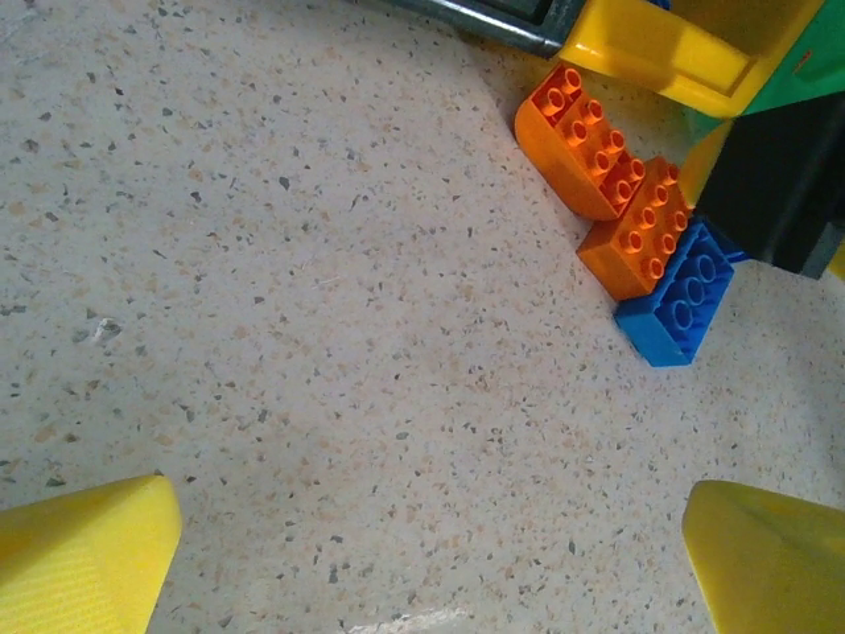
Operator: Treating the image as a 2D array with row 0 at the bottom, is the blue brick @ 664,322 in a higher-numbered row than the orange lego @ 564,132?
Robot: No
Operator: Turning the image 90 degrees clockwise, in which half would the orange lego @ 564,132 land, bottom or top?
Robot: Bottom
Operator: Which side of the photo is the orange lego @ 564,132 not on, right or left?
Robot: Left
